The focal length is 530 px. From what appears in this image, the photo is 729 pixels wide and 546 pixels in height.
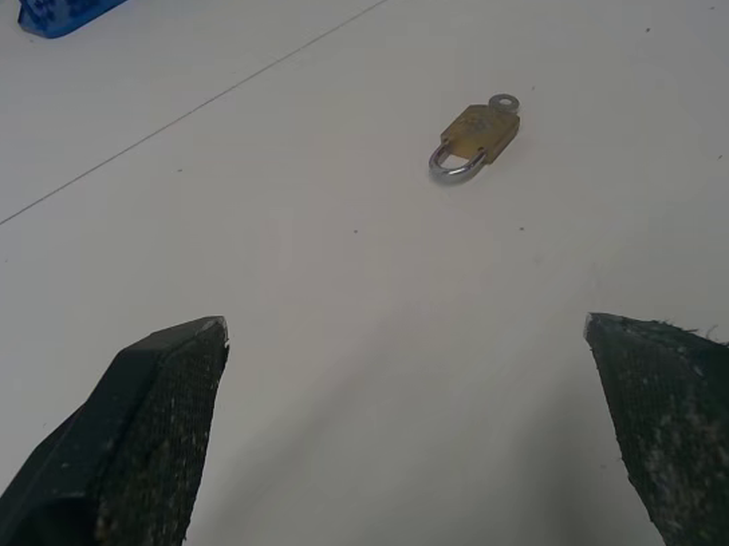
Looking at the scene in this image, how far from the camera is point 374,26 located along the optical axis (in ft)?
0.97

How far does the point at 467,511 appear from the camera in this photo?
0.384 feet

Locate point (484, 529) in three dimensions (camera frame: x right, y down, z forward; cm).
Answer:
(2.6, 5.7, 11.4)

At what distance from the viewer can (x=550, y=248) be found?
16.4 cm

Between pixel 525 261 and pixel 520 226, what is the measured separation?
0.02 metres

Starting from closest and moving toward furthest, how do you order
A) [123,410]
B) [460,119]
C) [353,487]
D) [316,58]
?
[123,410]
[353,487]
[460,119]
[316,58]

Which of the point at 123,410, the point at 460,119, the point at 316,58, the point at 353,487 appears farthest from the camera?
the point at 316,58

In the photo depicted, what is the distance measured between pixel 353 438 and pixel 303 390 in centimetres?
2.1

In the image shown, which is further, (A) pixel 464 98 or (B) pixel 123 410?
(A) pixel 464 98

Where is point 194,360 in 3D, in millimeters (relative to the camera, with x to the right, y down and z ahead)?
(-27, 14, 84)

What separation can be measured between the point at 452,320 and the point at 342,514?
2.42 inches

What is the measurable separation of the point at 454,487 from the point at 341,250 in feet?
0.29

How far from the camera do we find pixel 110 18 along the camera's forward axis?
42.3cm

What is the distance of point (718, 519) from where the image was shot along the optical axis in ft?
0.21

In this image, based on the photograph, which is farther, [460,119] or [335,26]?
[335,26]

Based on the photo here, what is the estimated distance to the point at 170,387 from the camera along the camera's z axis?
74 mm

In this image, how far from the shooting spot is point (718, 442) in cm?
6.4

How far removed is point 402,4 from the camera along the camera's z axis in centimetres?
30.5

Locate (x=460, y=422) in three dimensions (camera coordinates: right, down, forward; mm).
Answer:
(24, 38, 132)

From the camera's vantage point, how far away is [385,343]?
0.15m

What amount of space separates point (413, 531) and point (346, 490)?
19mm

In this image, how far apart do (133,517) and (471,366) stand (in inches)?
3.87

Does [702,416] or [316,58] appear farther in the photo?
[316,58]
